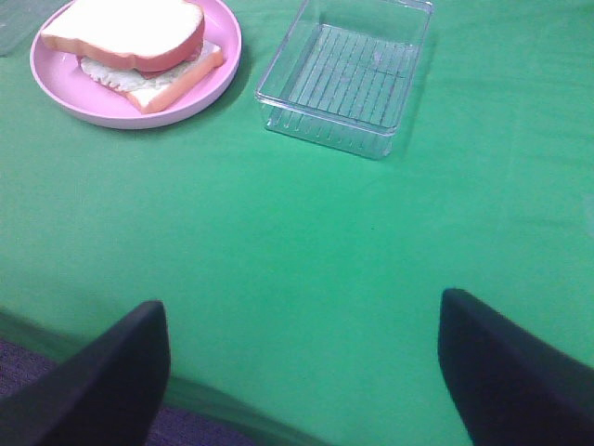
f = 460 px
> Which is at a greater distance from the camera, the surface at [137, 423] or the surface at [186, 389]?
The surface at [186, 389].
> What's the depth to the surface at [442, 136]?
454 mm.
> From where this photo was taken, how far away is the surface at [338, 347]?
341 mm.
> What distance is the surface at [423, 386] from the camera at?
329 mm.
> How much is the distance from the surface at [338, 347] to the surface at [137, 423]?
258 mm.
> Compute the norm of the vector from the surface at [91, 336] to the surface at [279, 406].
147 mm.
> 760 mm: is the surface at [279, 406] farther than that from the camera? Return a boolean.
False
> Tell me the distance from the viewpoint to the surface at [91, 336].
344 mm.
